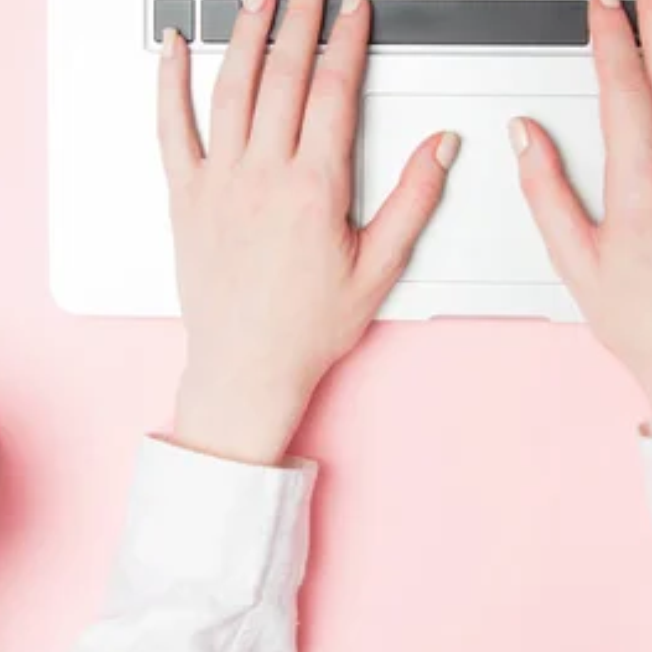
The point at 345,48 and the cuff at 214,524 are 7.5 inches apart.
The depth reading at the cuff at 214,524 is 23.7 inches.
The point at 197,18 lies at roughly 23.8 inches from the camera.
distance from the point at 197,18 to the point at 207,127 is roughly 1.7 inches
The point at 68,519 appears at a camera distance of 25.8 inches.
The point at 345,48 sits 23.5 inches from the camera.
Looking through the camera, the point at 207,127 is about 24.2 inches away.
